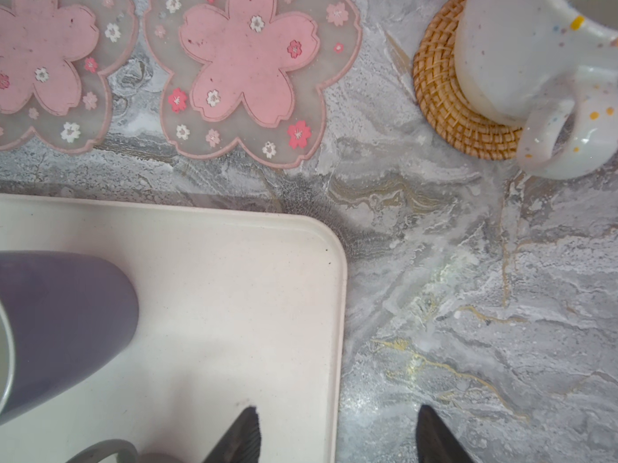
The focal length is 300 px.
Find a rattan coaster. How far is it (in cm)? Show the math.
Pixel: (437, 86)
Edge pixels: (431, 21), (487, 159)
Apparent span = √((487 − 431)² + (159 − 21)²) = 149 px
Physical span ≈ 9.3 cm
Depth = focal length × physical span ÷ apparent span = 300 × 9.3 ÷ 149 = 18.7 cm
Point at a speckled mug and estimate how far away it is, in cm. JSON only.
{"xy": [506, 54], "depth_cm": 13.2}
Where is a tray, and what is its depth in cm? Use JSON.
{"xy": [230, 279], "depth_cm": 21.6}
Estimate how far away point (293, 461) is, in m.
0.217
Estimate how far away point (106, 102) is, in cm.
22.0
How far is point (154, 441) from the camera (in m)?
0.225
